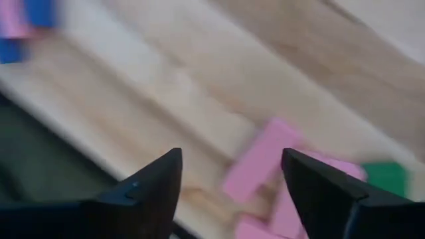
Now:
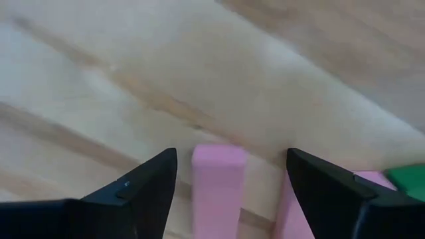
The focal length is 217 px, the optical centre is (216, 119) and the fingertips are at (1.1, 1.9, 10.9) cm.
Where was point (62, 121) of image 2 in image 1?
[157, 100]
